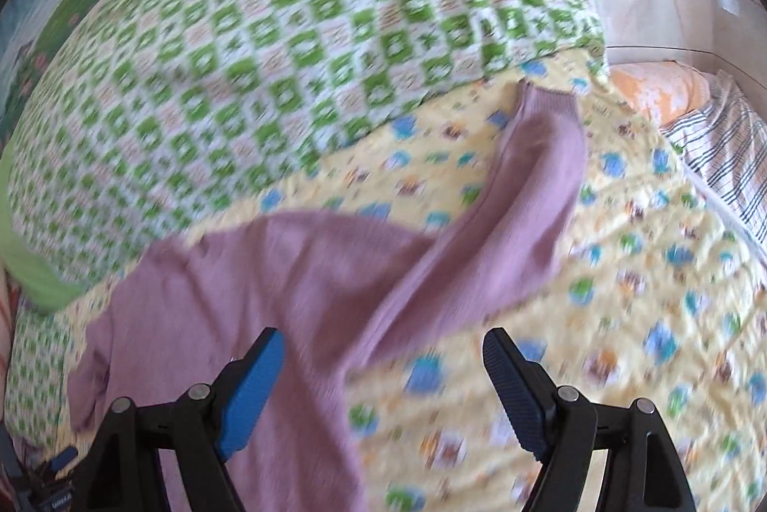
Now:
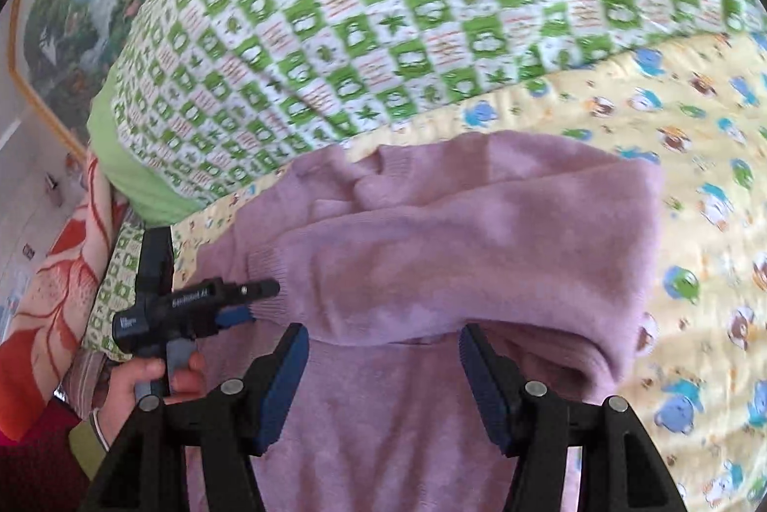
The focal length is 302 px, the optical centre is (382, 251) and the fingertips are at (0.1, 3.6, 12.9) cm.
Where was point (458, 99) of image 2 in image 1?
[258, 188]
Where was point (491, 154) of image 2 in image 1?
[270, 231]
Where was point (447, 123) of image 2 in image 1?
[249, 209]
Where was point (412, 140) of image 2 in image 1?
[227, 225]
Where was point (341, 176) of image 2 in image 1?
[180, 259]
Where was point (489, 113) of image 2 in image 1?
[278, 196]
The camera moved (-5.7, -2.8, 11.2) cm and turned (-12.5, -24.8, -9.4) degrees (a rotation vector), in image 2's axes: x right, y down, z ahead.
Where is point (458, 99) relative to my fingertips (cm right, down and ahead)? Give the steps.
In image 1: (258, 188)
Lens distortion: too large to triangulate
Depth by eye ≈ 29.0 cm
Right of the camera ≈ 8.2 cm
Down from the camera ≈ -16.4 cm
Offset = (right, down, depth) − fingertips = (8.2, -16.4, 29.0) − (0.1, 3.6, 12.9) = (8.1, -20.0, 16.1) cm
Between the fingers? no
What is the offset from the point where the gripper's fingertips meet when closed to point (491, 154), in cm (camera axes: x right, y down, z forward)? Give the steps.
In image 1: (270, 231)
Lens distortion: too large to triangulate
Depth by eye ≈ 21.5 cm
Right of the camera ≈ 8.4 cm
Down from the camera ≈ -7.5 cm
Offset = (right, down, depth) − fingertips = (8.4, -7.5, 21.5) − (0.1, 3.6, 12.9) = (8.3, -11.1, 8.6) cm
Between the fingers? no
